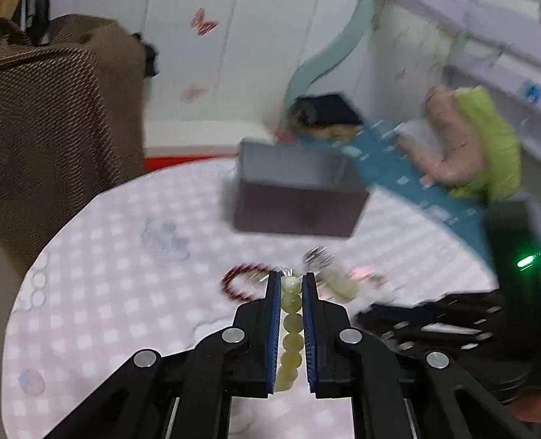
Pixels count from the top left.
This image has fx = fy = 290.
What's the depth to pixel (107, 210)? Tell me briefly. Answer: That's 28.7 centimeters.
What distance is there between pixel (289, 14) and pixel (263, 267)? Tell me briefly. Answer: Somewhere around 132.8 centimeters.
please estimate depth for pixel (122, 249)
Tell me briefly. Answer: 25.2 centimeters, roughly.
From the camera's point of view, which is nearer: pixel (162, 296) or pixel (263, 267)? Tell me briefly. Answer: It looks like pixel (162, 296) is nearer.
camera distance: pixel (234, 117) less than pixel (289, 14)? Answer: No.
